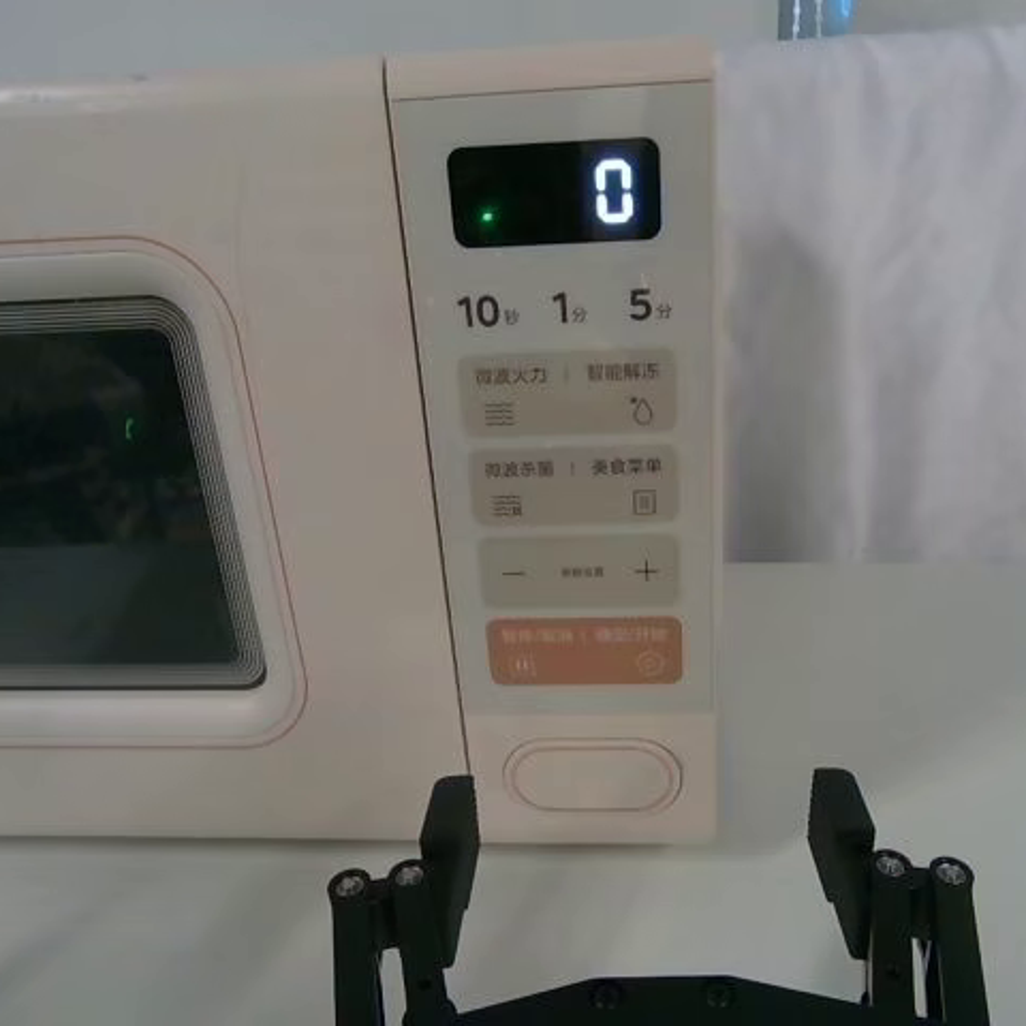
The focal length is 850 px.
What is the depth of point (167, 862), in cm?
29.9
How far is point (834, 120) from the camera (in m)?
0.511
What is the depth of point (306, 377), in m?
0.231
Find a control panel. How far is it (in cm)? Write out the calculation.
Pixel: (595, 776)
Endpoints: (548, 51), (589, 841)
Span in pixels = sqrt((589 - 548)^2 + (841 - 51)^2) = 791 px
True span: about 23.6 cm
Distance from the camera = focal length * true span / span in pixels = 850 * 23.6 / 791 = 25.4 cm
